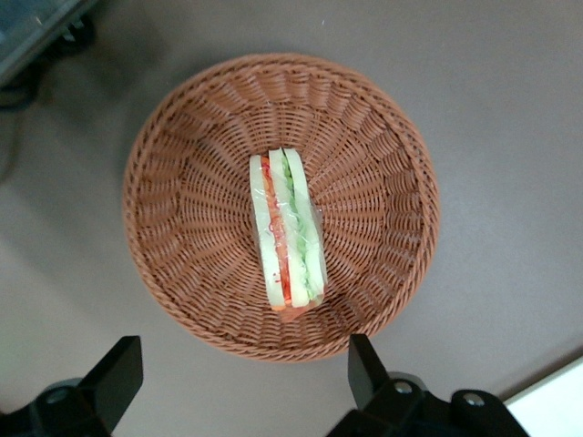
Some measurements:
Input: Ignore everything else; how wide is the basket?
(a) 29.0 cm
(b) 44.3 cm
Output: (a)
Input: Is the basket or the sandwich the nearer one?
(a) the sandwich
(b) the basket
Output: (a)
